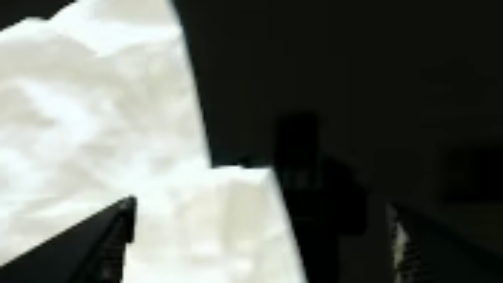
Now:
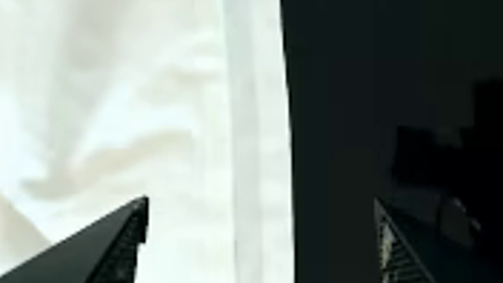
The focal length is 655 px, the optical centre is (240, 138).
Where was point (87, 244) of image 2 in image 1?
on the gripper
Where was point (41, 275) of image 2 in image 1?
on the gripper
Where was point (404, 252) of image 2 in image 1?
on the gripper
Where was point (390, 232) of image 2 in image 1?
on the gripper
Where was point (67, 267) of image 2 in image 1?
on the gripper
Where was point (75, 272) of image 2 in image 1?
on the gripper
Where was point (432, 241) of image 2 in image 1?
on the gripper
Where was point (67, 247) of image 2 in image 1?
on the gripper
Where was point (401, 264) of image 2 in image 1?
on the gripper
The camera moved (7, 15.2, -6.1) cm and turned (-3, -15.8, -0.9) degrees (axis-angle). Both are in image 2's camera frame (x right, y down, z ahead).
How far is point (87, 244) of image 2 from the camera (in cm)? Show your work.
Same point in image 1: it moves with the camera, so can't triangulate
Depth ≈ 13.6 cm
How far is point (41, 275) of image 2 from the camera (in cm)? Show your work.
Same point in image 1: it moves with the camera, so can't triangulate
Depth ≈ 12.0 cm
